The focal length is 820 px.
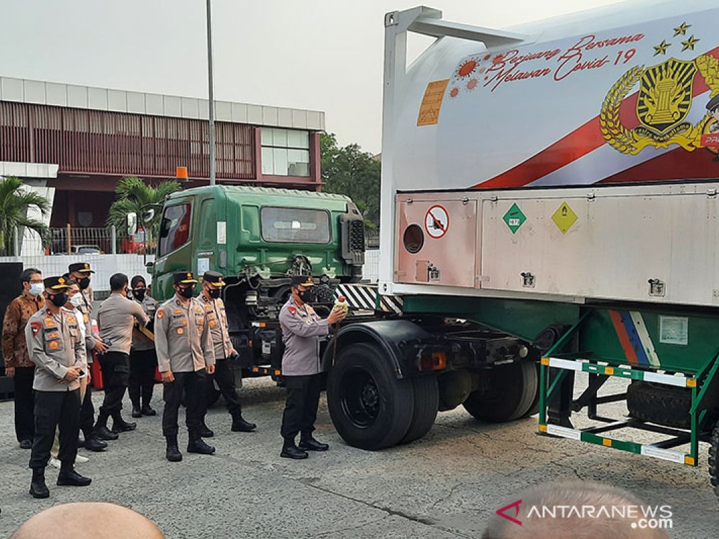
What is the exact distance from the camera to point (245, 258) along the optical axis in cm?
1053

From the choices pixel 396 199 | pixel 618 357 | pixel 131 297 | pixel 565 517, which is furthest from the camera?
pixel 131 297

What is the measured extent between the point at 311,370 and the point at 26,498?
2.70m

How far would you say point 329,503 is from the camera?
244 inches

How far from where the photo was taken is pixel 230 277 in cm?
1037

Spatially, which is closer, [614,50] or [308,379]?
[614,50]

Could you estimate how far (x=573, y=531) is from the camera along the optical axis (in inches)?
47.6

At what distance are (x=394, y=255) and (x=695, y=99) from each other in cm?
310

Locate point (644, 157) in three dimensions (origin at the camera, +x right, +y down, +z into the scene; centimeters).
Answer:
(199, -78, 571)

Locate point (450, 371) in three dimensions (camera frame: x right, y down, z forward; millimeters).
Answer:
(888, 996, 7993)

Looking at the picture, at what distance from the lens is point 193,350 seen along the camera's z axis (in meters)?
7.87

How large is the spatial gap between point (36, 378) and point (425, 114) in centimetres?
399

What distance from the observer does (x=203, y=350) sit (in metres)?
8.12

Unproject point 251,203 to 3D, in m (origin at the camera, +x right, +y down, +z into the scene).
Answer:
(-1.41, -0.86, 10.68)

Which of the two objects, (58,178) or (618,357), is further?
(58,178)

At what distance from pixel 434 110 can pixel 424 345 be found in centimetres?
214

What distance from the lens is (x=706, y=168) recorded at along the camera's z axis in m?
5.39

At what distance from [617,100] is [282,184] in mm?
39192

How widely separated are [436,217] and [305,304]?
1771 mm

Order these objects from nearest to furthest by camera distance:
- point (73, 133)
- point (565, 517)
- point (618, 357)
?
point (565, 517) < point (618, 357) < point (73, 133)

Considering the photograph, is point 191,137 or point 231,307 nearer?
point 231,307

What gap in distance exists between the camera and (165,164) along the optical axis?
40.5 metres

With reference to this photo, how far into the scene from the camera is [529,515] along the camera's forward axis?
4.18ft
